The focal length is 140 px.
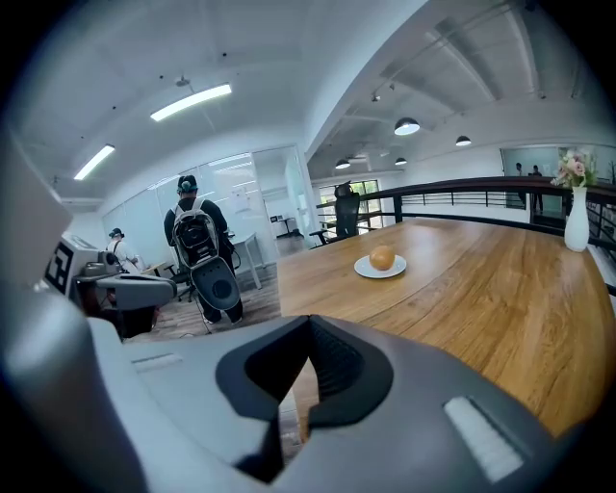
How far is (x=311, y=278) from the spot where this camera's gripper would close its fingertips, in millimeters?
348

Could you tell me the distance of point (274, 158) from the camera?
3.011 meters

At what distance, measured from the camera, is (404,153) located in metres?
5.175

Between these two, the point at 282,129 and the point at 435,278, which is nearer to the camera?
the point at 435,278

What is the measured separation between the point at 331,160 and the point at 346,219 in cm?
478.5

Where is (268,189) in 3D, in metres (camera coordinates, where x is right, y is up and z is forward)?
(-1.192, 1.555, 3.874)

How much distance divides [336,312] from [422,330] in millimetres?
164

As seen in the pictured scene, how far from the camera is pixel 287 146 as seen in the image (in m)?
2.697

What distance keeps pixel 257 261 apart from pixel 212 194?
1662 millimetres

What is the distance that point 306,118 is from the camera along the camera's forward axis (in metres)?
2.327

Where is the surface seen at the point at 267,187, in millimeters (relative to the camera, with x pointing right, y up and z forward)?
(-1229, 1622, 3890)

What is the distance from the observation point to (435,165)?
4.145 metres

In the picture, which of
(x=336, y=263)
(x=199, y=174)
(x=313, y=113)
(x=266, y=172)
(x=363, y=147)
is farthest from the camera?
(x=363, y=147)

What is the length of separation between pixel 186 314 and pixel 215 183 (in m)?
2.407

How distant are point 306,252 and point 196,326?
6.131ft

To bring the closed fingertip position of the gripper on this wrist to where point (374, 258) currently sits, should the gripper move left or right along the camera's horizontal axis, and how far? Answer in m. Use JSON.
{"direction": "right", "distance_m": 0.180}

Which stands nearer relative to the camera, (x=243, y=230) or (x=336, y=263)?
(x=336, y=263)

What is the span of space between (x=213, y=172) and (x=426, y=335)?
345.7cm

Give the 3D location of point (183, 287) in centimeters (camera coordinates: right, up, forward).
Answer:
(-275.5, -94.2, 249.2)

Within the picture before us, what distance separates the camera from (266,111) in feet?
7.715

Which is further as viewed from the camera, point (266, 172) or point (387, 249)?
point (266, 172)

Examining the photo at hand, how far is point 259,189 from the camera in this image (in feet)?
8.987

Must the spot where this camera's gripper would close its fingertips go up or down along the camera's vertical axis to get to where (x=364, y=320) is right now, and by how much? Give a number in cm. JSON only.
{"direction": "down", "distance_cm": 9.0}

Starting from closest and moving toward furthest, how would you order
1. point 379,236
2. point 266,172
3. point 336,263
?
point 336,263 → point 379,236 → point 266,172

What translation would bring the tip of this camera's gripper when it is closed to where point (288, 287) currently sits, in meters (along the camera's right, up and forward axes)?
(-0.060, -0.079, 0.324)

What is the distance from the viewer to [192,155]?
7.182ft

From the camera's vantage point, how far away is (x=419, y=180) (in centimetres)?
505.4
